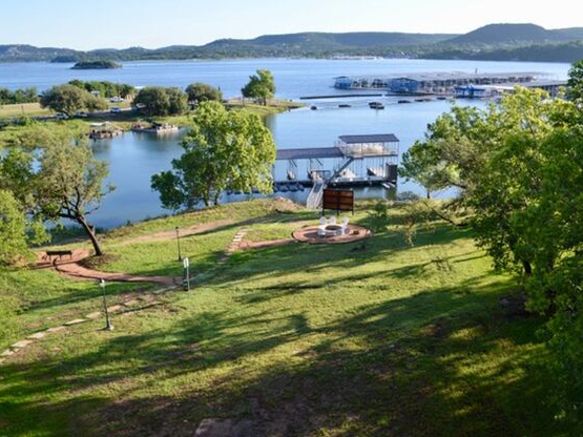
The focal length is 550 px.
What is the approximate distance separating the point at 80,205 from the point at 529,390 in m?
21.1

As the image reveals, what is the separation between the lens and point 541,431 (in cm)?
1074

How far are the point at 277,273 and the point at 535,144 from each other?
1159 centimetres

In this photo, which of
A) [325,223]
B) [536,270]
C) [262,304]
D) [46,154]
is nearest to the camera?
[536,270]

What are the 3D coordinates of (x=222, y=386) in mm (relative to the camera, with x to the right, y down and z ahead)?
(-1608, 3893, 12851)

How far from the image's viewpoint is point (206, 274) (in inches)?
889

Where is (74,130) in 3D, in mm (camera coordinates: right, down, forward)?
(-10584, -4273, 27127)

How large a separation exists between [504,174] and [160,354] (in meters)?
10.3

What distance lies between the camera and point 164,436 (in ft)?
35.9

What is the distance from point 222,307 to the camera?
18.5 metres

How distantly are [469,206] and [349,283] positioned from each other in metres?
5.48

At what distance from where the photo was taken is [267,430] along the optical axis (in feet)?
35.8

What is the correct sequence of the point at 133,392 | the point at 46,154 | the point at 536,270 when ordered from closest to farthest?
the point at 536,270 < the point at 133,392 < the point at 46,154

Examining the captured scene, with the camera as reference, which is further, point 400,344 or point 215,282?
point 215,282

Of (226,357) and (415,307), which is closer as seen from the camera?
(226,357)

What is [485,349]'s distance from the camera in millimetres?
14101

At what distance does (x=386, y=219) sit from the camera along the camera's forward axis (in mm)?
30328

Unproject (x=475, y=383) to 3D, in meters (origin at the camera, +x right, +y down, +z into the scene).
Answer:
(4.21, 3.78, 12.50)

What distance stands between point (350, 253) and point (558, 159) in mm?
16389

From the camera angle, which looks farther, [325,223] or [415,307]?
[325,223]

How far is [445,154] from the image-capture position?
834 inches

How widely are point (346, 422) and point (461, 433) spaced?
228cm

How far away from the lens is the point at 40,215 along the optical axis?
25335 millimetres
